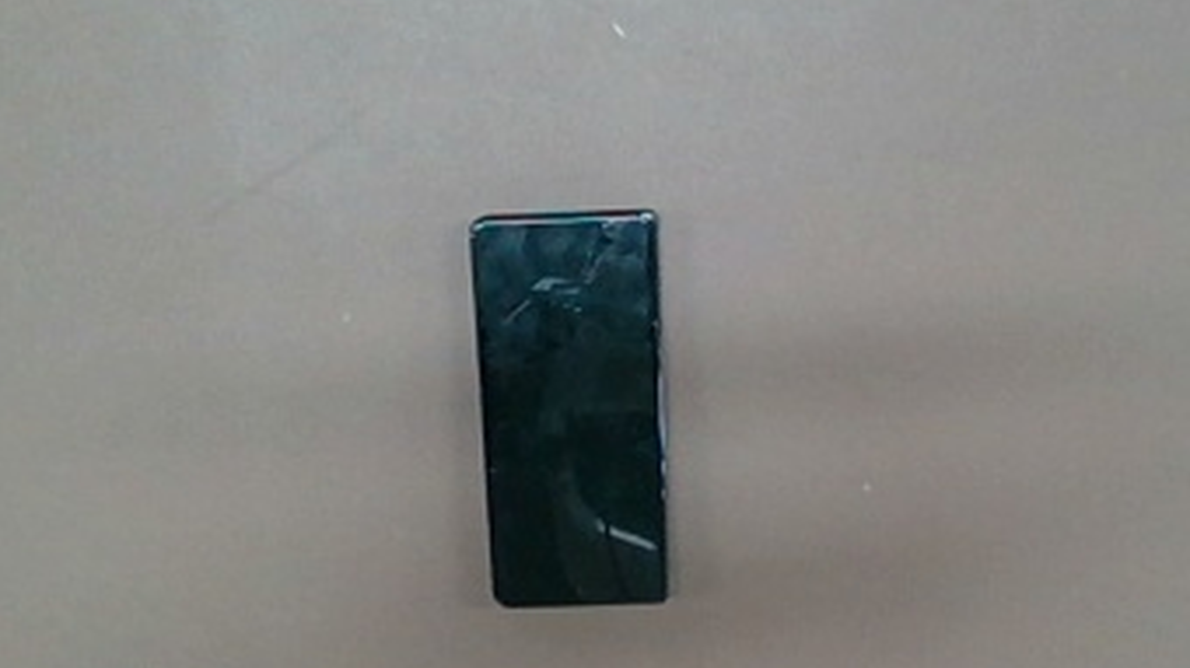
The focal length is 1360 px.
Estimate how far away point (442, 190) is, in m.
0.52
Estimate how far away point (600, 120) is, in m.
0.51
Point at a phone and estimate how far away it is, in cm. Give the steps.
Position in the image: (572, 278)
Edges: (562, 213), (577, 604)
Apparent size = √((577 - 562)² + (604 - 213)²) = 391 px
Actual size ≈ 15.7 cm
Distance = focal length · actual size / apparent size = 1360 · 15.7 / 391 = 54.6 cm
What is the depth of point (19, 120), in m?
0.51
